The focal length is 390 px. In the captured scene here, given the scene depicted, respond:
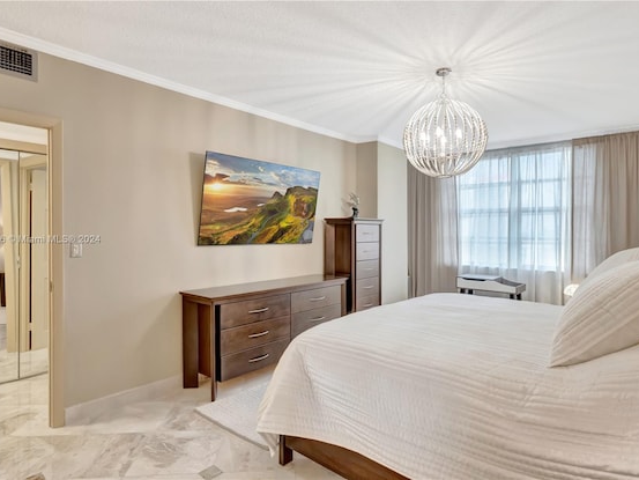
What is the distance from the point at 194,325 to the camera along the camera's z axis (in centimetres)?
324

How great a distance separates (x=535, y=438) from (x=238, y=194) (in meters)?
2.95

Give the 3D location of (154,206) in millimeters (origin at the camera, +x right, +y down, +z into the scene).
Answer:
(-1313, -266, 3115)

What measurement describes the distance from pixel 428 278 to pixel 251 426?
3.97m

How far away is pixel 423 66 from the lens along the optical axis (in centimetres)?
279

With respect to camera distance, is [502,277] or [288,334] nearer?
[288,334]

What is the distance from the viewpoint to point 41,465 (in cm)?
215

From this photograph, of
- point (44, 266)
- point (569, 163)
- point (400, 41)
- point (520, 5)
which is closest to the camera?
point (520, 5)

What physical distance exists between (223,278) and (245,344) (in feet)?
2.37

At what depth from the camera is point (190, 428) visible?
2.57m

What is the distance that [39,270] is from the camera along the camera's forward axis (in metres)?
3.89

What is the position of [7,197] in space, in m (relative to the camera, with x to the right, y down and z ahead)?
(-2.87, -0.39, 3.62)

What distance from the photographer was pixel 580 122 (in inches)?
168

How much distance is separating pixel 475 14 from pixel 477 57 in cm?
54

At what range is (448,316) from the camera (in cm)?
243

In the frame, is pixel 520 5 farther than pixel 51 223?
No

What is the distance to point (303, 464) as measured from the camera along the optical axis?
84.7 inches

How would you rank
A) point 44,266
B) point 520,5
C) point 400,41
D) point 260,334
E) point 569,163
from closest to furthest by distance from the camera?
1. point 520,5
2. point 400,41
3. point 260,334
4. point 44,266
5. point 569,163

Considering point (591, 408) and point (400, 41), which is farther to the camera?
point (400, 41)

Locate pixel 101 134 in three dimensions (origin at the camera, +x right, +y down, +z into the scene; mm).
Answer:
(-1566, -754, 2815)

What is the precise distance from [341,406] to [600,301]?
1.14m

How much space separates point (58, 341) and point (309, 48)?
2543mm

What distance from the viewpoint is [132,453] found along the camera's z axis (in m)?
2.26
